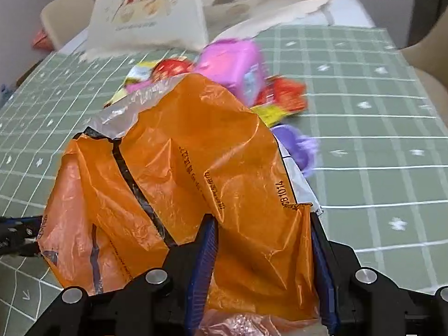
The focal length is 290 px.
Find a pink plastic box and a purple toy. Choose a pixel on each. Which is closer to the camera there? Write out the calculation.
Pink plastic box: pixel (231, 63), depth ≈ 33.2 cm
Purple toy: pixel (301, 147), depth ≈ 29.0 cm
Depths: 29.0 < 33.2
Closer to the camera: purple toy
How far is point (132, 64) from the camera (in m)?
0.52
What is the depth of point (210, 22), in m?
0.54
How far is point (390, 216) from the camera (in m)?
0.26
